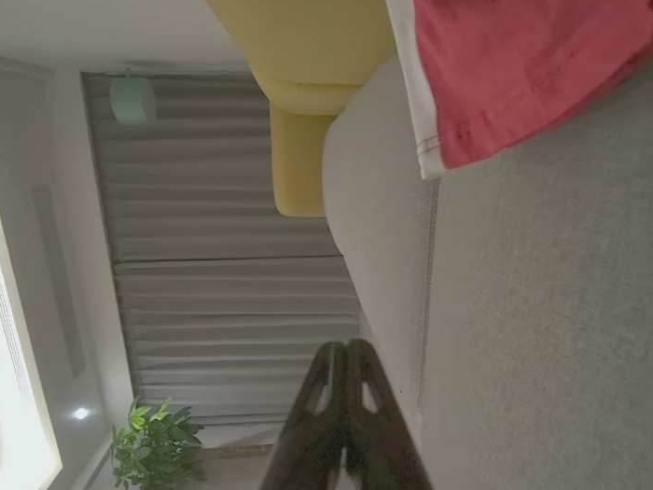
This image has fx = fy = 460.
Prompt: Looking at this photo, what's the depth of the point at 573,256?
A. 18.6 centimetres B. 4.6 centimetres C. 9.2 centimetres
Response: A

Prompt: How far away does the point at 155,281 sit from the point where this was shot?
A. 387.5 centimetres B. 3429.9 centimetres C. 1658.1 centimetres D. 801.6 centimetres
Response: A

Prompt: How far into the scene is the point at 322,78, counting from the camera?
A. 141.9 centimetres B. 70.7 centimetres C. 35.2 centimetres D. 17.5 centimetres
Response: A

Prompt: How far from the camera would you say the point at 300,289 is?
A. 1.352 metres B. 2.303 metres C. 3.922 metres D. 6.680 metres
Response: C

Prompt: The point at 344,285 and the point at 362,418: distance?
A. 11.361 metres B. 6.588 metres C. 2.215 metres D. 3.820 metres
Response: D

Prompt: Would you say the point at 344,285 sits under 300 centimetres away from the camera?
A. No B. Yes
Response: A

